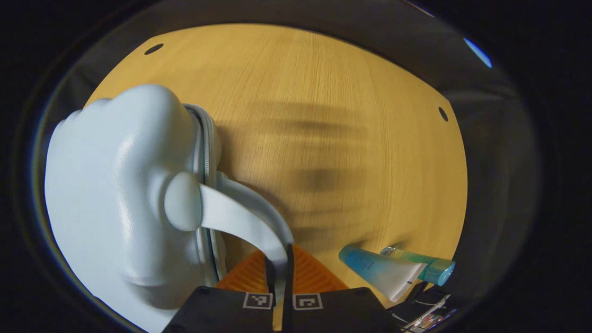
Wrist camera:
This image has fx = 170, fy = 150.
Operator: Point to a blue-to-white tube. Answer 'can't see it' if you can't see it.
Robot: column 382, row 272
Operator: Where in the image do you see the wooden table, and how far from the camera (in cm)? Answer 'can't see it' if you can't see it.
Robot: column 327, row 117, 23.2cm
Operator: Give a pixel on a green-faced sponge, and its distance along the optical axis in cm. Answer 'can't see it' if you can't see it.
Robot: can't see it
